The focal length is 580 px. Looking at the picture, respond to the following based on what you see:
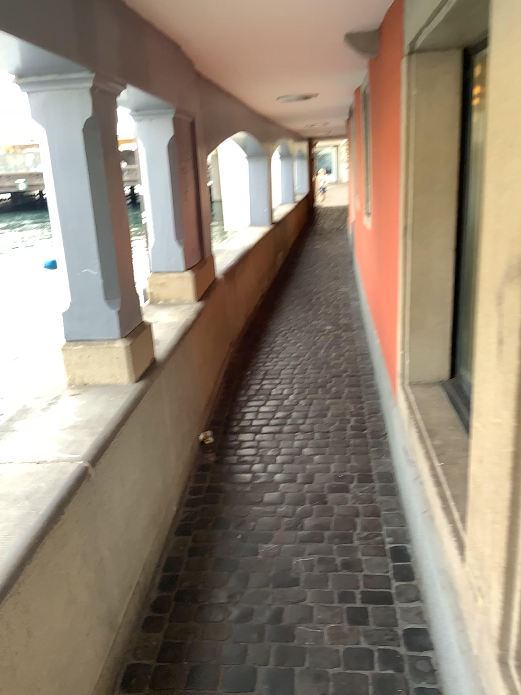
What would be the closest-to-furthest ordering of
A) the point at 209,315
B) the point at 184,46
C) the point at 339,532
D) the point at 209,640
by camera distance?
the point at 209,640
the point at 339,532
the point at 184,46
the point at 209,315

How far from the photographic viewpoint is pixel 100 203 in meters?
2.14

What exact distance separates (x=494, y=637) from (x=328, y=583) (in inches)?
38.6

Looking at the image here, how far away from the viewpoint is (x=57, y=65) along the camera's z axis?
1.91 m

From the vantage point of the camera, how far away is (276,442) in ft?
10.6

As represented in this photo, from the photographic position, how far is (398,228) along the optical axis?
8.43ft

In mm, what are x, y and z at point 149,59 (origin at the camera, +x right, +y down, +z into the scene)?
(-508, -1292, 2664)

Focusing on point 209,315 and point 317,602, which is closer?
point 317,602

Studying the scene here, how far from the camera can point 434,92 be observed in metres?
2.25

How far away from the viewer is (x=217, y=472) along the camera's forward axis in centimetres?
295

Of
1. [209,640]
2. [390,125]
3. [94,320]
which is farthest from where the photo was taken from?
[390,125]

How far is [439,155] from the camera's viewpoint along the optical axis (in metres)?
2.31

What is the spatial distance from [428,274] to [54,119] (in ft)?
5.18

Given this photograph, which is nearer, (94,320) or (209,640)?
(209,640)

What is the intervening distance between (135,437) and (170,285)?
155cm

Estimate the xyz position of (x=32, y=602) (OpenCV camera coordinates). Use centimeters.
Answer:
(-51, 59, 130)

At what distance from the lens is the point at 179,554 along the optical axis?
2354 mm

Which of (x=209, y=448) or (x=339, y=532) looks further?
(x=209, y=448)

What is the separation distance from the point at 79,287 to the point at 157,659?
1322mm

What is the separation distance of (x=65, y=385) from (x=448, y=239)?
167 centimetres

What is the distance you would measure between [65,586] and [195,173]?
9.23 feet

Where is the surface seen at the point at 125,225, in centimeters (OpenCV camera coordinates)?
(-54, -46, 230)

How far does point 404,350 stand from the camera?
2.58 meters
